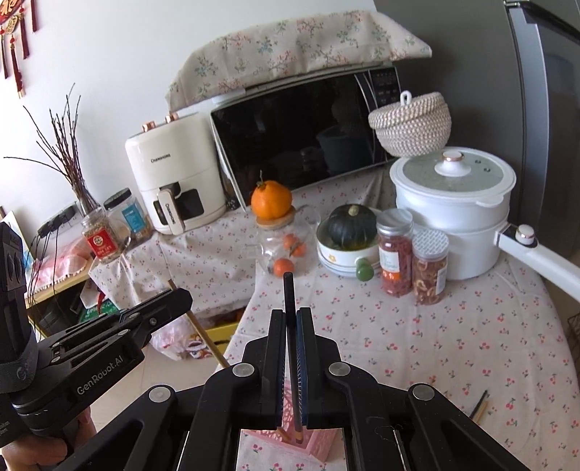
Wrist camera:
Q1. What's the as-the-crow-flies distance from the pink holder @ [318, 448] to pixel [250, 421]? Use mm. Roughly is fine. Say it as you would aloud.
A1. Two hundred thirty-seven millimetres

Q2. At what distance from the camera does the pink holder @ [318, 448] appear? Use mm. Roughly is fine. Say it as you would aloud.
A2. Two hundred twenty-four millimetres

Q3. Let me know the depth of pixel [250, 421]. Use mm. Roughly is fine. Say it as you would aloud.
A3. Sixty-two millimetres

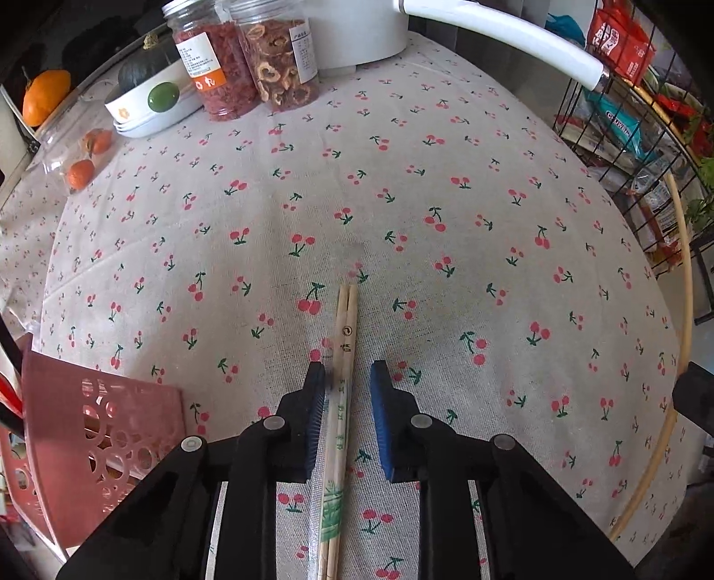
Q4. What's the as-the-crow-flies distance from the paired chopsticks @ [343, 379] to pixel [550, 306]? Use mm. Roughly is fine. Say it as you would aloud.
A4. One hundred twenty-five millimetres

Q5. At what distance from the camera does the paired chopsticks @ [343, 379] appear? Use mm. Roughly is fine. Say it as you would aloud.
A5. One hundred twenty-five millimetres

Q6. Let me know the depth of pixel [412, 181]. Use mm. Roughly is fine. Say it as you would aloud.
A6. One hundred sixty-four millimetres

